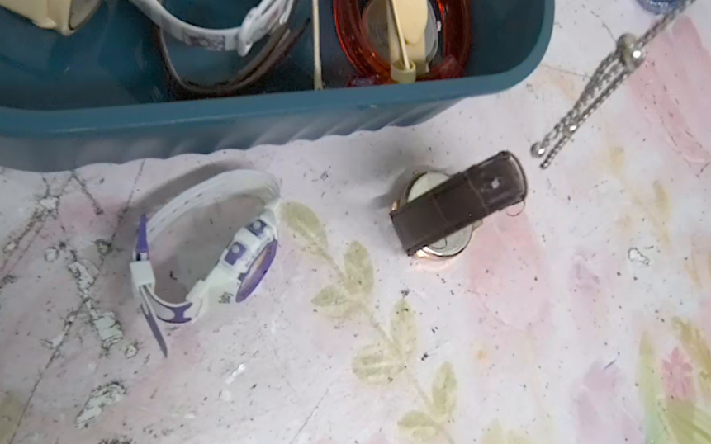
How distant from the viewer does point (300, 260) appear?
234mm

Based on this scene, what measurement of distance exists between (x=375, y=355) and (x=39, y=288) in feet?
0.428

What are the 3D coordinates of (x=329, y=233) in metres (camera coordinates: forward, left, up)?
(0.243, 0.011, -0.006)

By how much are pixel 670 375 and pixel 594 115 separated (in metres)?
0.152

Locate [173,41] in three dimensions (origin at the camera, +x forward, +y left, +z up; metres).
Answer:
(0.229, 0.071, 0.065)

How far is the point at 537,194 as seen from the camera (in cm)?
30.5

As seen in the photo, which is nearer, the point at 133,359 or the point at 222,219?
the point at 133,359

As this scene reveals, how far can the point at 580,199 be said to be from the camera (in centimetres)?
31.9

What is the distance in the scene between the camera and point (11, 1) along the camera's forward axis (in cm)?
18.6

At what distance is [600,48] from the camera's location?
0.359 m

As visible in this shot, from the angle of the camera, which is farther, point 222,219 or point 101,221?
point 222,219

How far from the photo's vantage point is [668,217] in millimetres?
352

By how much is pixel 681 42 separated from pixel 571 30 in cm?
10.9

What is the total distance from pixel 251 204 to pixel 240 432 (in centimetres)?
8.6

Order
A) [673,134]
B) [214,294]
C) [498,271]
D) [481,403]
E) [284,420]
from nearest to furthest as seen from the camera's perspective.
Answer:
1. [214,294]
2. [284,420]
3. [481,403]
4. [498,271]
5. [673,134]

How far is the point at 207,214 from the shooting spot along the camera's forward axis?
0.728 feet

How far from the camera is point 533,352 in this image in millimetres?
278

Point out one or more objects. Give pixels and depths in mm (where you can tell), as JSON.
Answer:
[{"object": "brown-strapped watch", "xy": [455, 210], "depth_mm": 232}, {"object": "purple-and-white watch", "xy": [206, 255]}]
